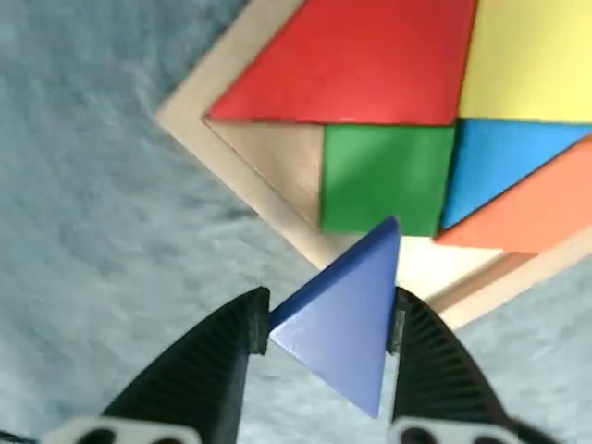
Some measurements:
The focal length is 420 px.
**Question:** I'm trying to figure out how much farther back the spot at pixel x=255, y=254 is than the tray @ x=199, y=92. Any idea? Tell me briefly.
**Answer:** Around 3.5 cm, I think.

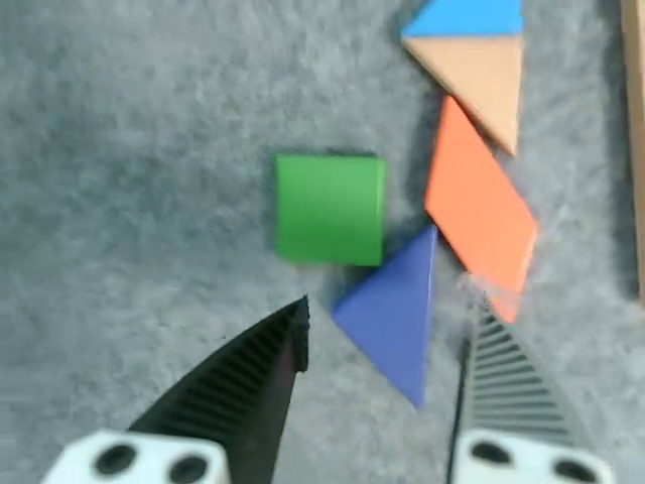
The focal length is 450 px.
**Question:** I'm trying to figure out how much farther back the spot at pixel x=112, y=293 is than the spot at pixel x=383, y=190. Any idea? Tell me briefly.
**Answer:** Around 2.5 cm, I think.

